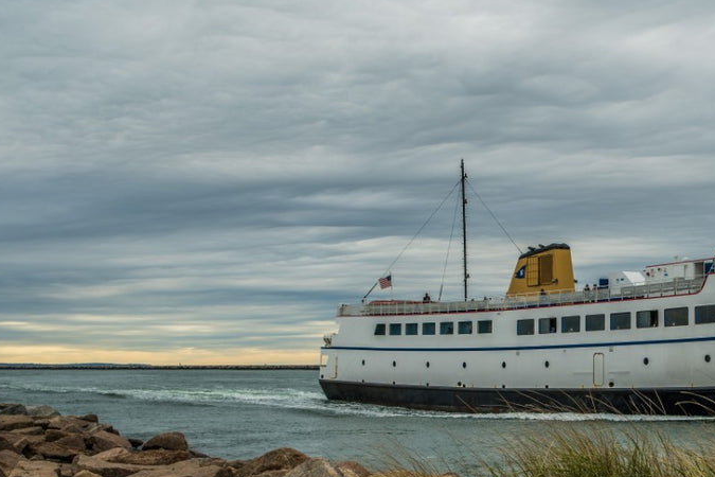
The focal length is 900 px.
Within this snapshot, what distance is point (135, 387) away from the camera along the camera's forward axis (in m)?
82.3

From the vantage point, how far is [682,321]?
3031 cm

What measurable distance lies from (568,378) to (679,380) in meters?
4.75

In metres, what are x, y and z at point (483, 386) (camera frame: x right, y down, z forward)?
(5.31, 6.24, 37.16)

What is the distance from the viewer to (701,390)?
29634 mm

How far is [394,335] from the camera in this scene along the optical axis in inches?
1663

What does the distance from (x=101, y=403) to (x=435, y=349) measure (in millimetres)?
19351

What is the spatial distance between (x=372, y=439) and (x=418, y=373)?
17.5m

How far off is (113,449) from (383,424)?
17.8 meters

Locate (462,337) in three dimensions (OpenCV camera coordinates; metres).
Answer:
(4.53, 4.29, 38.29)

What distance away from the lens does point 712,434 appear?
5353mm

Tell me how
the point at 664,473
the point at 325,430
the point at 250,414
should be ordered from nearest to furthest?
1. the point at 664,473
2. the point at 325,430
3. the point at 250,414

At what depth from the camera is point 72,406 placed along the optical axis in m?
45.5

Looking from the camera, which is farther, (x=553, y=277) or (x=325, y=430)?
(x=553, y=277)

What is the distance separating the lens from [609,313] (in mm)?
32672

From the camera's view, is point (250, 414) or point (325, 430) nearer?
point (325, 430)

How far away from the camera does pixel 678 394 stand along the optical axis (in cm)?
3003

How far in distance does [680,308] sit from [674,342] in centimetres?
122

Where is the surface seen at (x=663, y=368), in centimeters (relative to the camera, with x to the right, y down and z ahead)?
(1084, 457, 3052)

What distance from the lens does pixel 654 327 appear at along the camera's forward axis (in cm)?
3112

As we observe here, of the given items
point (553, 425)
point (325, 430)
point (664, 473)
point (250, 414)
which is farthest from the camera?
point (250, 414)

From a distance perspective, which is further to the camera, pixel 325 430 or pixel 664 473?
pixel 325 430

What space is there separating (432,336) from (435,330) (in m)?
0.32
